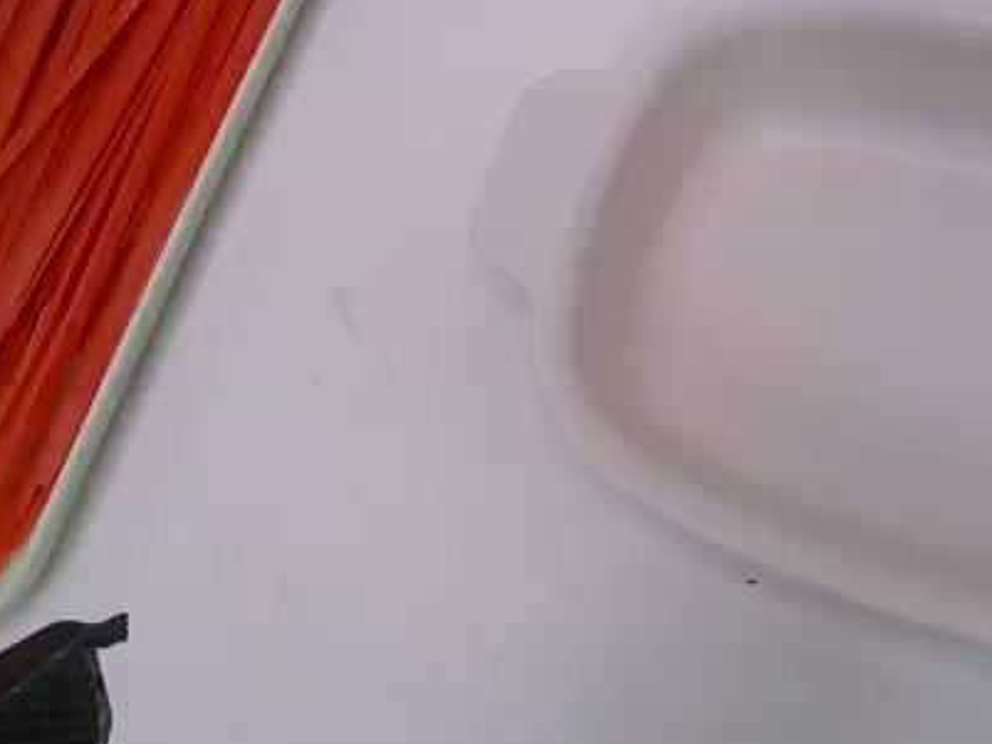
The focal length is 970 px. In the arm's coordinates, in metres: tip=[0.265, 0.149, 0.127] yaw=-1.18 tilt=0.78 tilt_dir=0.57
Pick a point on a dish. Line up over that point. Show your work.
Dish: pixel (936, 334)
Going straight down, the gripper lands at: (686, 644)
Error right in the picture: about 0.070 m
Error up in the picture: about 0.077 m
Picture right, in the arm's axes = (cos(yaw), sin(yaw)) = (cos(-1.18), sin(-1.18)) = (0.381, -0.925)
Picture up, in the arm's axes = (-sin(yaw), cos(yaw)) = (0.925, 0.381)
Move = error right * picture right + error up * picture up = 0.070 * (0.381, -0.925) + 0.077 * (0.925, 0.381) = (0.098, -0.035) m
Target = tip + move = (0.265, 0.149) + (0.098, -0.035) = (0.363, 0.114) m
Distance to move = sqrt(0.098^2 + (-0.035)^2) = 0.104 m
Lined up to begin with (within 0.02 m)? 0.104 >= 0.02, so no
